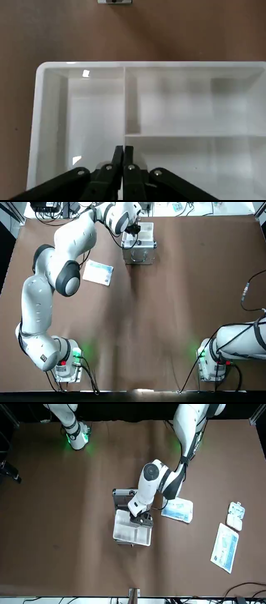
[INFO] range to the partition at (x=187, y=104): 19.2 cm
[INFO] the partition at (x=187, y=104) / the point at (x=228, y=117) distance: 5.1 cm
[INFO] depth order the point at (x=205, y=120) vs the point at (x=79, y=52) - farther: the point at (x=79, y=52)
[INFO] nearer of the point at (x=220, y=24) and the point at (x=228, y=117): the point at (x=228, y=117)
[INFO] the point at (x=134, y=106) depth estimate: 19.0 cm
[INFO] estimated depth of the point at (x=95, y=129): 18.5 cm
